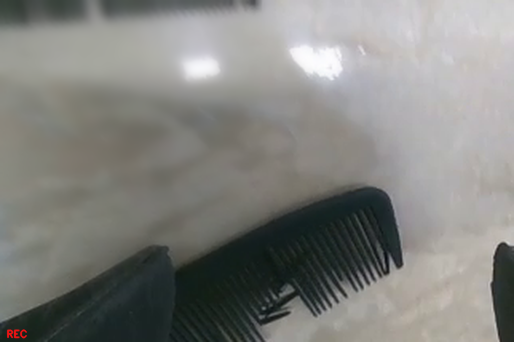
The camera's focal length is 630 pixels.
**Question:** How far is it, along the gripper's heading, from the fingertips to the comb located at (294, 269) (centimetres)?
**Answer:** 0.9 centimetres.

